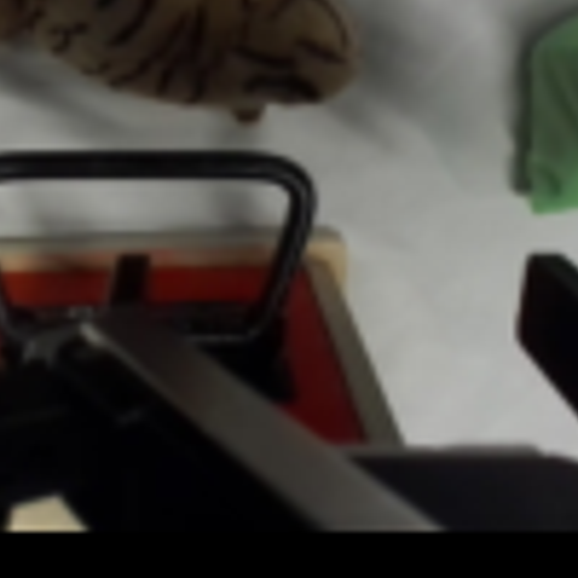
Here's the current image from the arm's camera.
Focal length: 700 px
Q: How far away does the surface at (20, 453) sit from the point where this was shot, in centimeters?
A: 10 centimeters
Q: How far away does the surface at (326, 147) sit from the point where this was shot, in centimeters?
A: 25 centimeters
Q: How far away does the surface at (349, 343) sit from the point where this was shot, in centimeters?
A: 24 centimeters
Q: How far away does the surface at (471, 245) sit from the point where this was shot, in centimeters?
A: 29 centimeters
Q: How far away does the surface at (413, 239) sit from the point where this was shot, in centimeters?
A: 28 centimeters
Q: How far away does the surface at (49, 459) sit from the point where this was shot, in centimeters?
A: 10 centimeters
